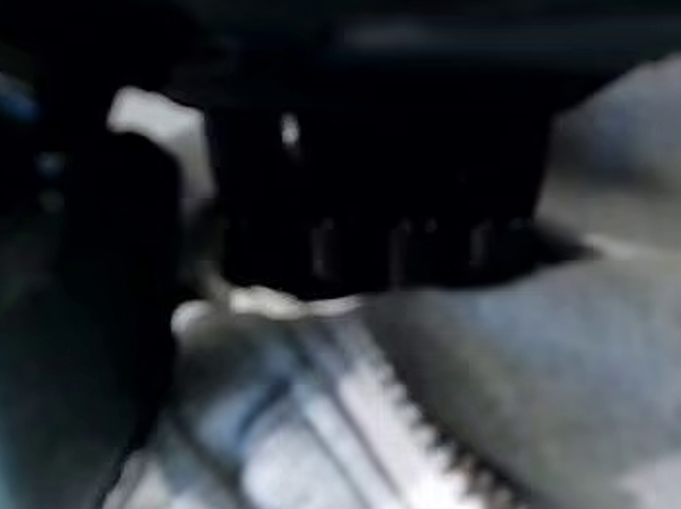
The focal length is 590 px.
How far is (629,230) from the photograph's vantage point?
138 millimetres

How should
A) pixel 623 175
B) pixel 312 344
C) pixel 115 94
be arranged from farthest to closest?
1. pixel 623 175
2. pixel 312 344
3. pixel 115 94

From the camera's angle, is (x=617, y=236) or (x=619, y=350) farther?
(x=617, y=236)

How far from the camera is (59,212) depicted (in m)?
0.063

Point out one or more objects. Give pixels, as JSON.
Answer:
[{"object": "white zip", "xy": [429, 434]}]

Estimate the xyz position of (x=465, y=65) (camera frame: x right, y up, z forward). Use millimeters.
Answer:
(14, 21, 65)

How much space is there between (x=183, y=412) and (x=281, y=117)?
4.8 centimetres

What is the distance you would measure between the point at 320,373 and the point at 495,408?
0.086ft

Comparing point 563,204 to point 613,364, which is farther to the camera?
point 563,204

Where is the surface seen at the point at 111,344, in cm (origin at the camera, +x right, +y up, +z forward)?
(-3.0, -1.2, 8.1)

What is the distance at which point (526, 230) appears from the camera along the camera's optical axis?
105mm

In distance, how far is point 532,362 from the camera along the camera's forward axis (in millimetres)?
84

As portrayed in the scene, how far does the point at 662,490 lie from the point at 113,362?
77 mm

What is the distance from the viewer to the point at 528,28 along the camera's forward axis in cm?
5.9

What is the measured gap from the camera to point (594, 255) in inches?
3.82

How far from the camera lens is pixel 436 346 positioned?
8.9 cm

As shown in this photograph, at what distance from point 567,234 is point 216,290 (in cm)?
6.3

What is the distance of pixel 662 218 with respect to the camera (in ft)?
0.446
